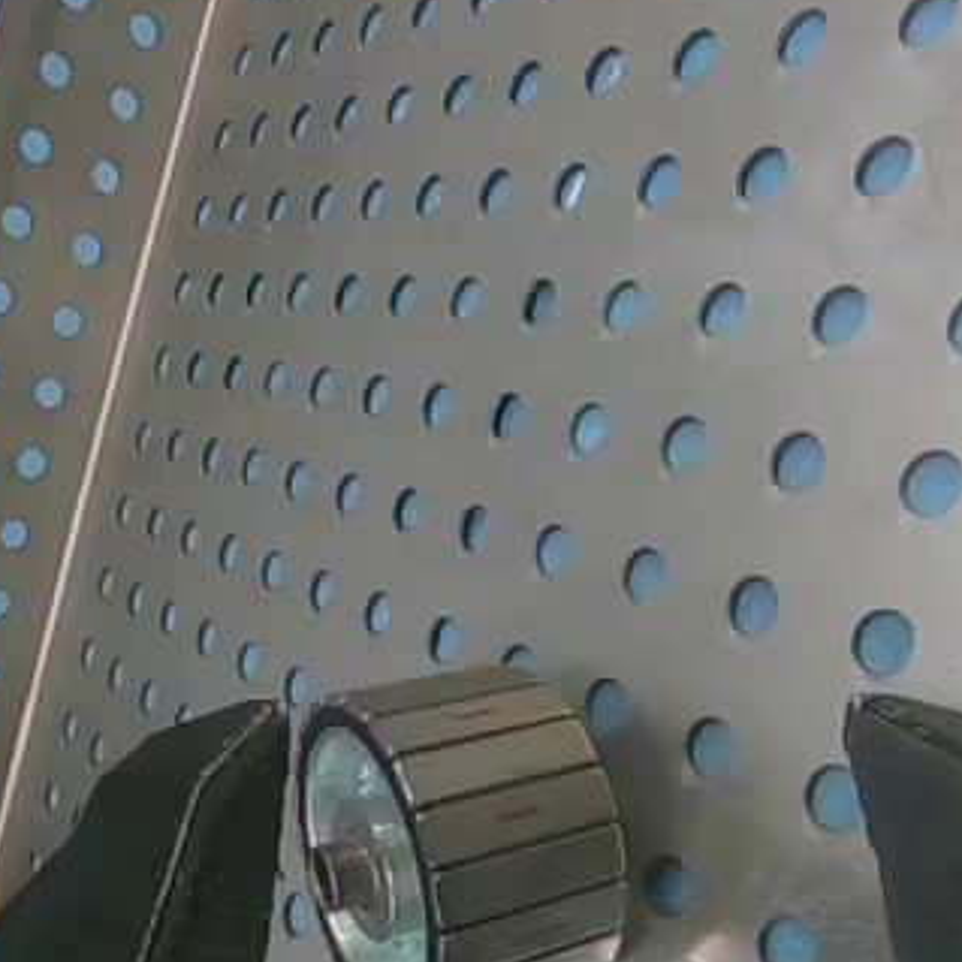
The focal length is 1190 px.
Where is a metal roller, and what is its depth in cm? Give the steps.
Location: (456, 803)
Edge pixels: (312, 882), (616, 818)
Apparent span = √((616 − 312)² + (882 − 818)²) = 311 px
True span ≈ 3.1 cm
Depth = focal length × true span / apparent span = 1190 × 3.1 / 311 = 11.9 cm
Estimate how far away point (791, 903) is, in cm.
11.2
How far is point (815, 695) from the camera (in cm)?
11.3
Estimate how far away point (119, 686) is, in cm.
22.6
